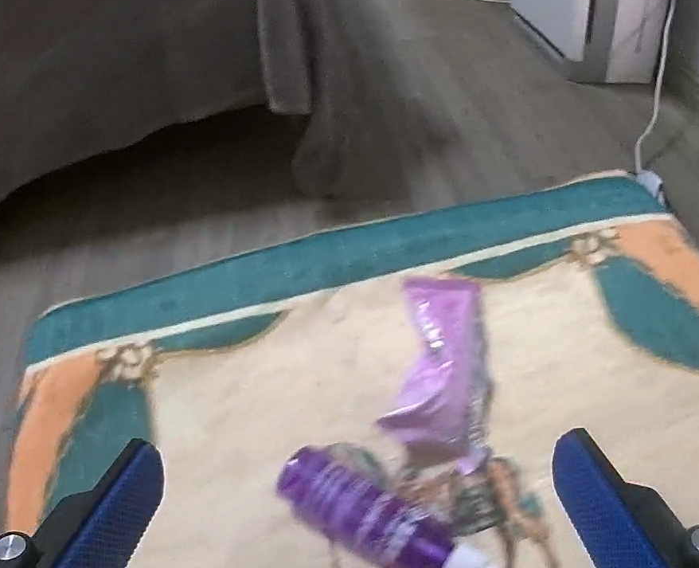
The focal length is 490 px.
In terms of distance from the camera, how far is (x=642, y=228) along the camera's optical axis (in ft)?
1.051

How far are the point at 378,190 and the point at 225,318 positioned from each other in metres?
0.479

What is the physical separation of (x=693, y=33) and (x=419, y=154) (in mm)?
715

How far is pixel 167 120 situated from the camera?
2.187 ft

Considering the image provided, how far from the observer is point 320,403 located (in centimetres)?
27.7

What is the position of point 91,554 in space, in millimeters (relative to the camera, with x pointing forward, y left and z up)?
(70, 47, -48)

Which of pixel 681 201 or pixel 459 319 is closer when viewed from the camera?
pixel 459 319

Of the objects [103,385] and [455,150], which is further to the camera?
[455,150]

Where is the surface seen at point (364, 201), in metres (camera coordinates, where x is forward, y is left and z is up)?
(0.731, -0.022, 0.125)

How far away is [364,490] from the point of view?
21.6cm

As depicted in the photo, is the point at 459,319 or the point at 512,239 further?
the point at 512,239

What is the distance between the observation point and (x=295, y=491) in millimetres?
221

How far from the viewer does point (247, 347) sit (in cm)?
30.1

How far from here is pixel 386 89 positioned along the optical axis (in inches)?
37.35

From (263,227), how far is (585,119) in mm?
636

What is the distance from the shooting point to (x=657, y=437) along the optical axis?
0.228 meters

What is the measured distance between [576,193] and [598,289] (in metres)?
0.089

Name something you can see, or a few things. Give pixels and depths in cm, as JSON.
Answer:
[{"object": "purple spray bottle", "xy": [388, 522], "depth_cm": 20.4}, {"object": "bed", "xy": [66, 41], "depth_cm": 55.7}, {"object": "crumpled purple wrapper", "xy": [439, 376], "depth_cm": 24.5}]
